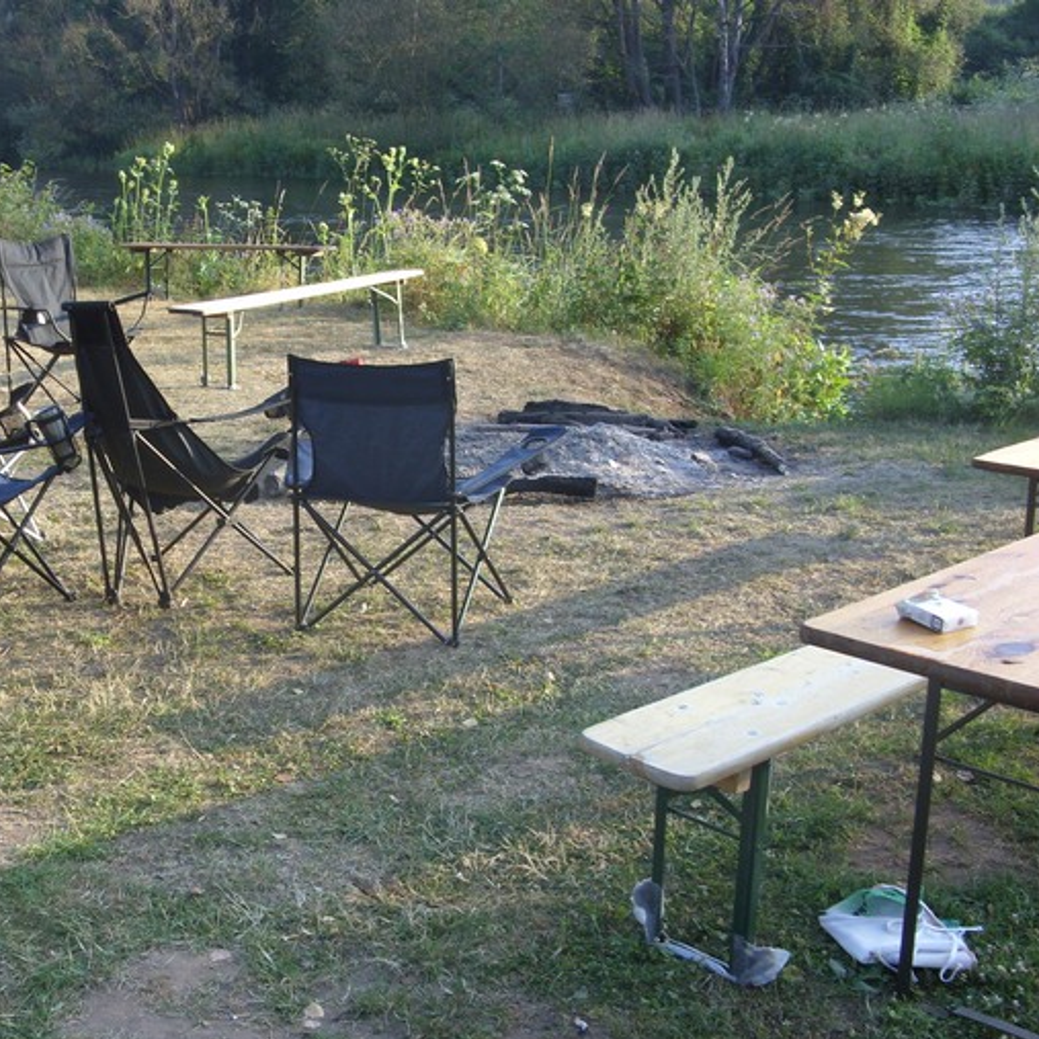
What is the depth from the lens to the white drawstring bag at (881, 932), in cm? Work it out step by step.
Opposite edges: (819, 924), (974, 953)
Actual span across the view ≈ 33.2 cm
Span in the image = √((974 - 819)² + (953 - 924)²) = 158 px
Focal length ≈ 1690 px
Depth = focal length · actual span / span in the image = 1690 · 33.2 / 158 = 355.1 cm
